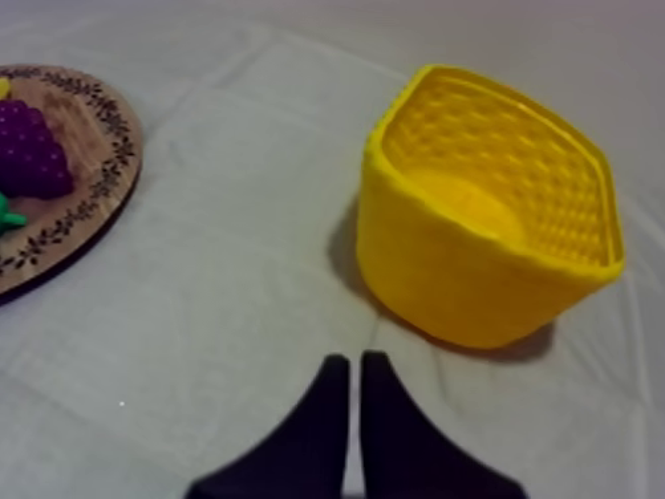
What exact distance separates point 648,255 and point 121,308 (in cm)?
50.7

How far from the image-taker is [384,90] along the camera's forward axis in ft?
1.852

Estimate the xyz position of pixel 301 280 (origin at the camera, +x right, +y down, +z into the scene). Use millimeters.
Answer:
(-21, 21, 348)

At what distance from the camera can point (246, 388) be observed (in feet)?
0.929

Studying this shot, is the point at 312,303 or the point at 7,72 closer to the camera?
the point at 312,303

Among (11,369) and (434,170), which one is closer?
(11,369)

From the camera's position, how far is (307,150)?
44.9 centimetres

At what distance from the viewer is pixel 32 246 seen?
29.8 centimetres

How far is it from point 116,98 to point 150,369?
267 mm

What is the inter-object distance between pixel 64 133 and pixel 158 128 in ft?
0.278

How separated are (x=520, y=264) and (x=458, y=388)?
0.332ft

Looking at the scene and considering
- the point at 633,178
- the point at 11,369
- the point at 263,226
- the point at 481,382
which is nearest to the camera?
the point at 11,369

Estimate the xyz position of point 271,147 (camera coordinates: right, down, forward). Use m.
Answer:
(-0.053, -0.088, 0.440)

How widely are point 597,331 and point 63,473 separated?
1.309ft

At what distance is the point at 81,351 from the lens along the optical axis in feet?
0.883

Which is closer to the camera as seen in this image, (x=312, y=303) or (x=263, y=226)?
(x=312, y=303)

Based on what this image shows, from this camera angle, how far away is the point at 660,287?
45.4 centimetres

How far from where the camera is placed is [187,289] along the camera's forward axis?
0.319 metres

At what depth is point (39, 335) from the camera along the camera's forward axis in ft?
0.876

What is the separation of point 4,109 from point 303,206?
0.250 metres

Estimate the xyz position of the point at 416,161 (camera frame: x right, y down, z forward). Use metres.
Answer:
(0.074, -0.079, 0.454)

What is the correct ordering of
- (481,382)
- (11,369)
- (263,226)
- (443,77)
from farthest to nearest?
1. (443,77)
2. (263,226)
3. (481,382)
4. (11,369)

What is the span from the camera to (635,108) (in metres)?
0.551
